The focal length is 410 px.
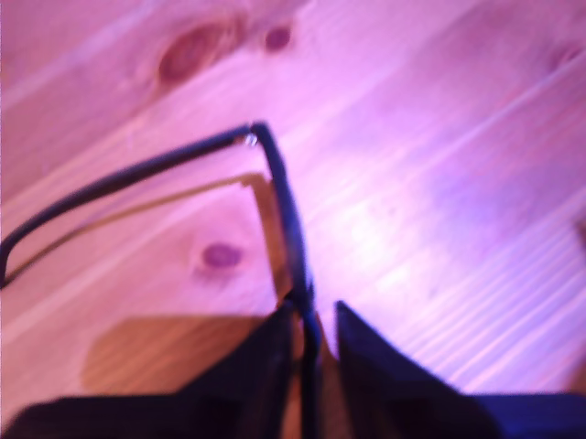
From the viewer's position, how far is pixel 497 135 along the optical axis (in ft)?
0.596

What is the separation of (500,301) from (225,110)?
0.143m

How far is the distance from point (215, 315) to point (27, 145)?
0.377 feet

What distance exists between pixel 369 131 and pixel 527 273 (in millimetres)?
88

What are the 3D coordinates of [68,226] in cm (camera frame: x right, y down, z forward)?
(-9.9, 0.1, 17.9)

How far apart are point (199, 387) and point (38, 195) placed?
0.474 feet

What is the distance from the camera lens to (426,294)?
170mm

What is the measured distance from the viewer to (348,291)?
171mm

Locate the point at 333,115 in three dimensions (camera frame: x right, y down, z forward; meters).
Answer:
(0.015, -0.049, 0.185)

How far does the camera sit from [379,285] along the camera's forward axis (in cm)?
17.1

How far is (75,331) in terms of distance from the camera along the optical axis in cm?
17.1

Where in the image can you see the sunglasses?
(285,211)

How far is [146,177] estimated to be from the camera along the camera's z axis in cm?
18.2

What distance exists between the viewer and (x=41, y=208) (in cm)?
18.1

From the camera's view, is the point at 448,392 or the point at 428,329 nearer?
the point at 448,392

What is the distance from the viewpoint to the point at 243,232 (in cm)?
17.7
